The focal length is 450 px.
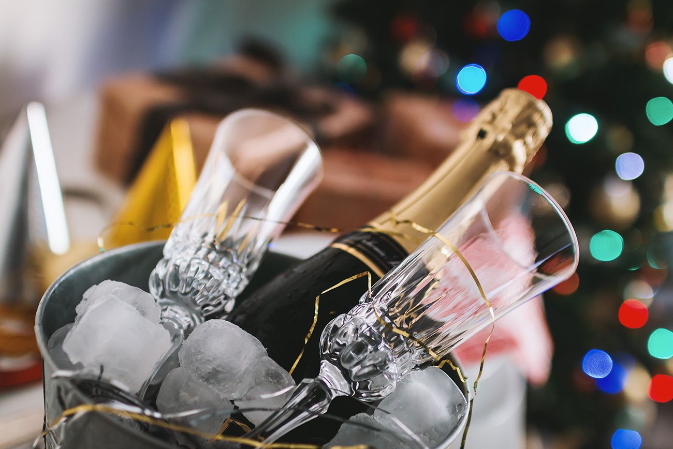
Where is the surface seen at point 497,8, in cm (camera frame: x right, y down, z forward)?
(63, -85, 179)

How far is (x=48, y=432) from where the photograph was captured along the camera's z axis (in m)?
0.22

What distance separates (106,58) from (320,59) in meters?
1.37

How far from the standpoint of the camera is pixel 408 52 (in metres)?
2.23

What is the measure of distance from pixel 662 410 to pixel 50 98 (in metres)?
3.17

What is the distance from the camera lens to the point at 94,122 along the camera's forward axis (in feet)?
7.55

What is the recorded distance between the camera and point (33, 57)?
6.51 feet

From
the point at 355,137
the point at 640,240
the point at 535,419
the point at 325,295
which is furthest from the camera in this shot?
the point at 355,137

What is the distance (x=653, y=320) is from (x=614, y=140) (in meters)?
0.61

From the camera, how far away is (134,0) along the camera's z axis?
2621 millimetres

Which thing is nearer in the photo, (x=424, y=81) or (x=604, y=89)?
(x=604, y=89)

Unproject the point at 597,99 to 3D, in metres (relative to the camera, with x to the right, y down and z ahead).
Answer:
(0.82, -0.39, 1.42)

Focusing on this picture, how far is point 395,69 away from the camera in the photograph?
8.36ft

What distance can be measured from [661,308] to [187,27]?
3.13 metres

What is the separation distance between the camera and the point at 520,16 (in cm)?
170

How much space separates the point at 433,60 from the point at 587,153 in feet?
3.45

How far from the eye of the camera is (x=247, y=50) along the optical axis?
281cm

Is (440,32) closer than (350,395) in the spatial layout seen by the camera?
No

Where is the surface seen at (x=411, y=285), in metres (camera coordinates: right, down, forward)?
(0.05, 0.04, 0.28)

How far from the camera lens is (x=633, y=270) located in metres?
1.42

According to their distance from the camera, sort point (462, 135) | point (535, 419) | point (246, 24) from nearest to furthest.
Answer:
1. point (462, 135)
2. point (535, 419)
3. point (246, 24)

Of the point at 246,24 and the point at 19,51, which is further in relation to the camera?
the point at 246,24

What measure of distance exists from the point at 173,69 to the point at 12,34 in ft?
2.32
